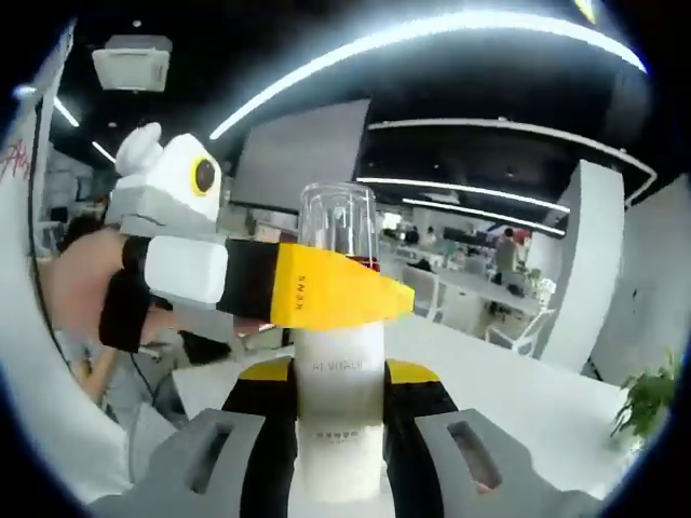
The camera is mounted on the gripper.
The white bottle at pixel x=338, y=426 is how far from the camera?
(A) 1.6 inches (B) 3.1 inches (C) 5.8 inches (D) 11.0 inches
B
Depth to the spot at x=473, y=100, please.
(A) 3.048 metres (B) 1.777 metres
B
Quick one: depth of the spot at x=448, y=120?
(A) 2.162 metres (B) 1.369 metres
A
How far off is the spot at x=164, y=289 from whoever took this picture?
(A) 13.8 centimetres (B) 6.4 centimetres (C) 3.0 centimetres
B
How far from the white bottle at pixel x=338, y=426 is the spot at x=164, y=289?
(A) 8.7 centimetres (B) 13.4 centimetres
A
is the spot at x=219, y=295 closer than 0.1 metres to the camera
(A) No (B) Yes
B
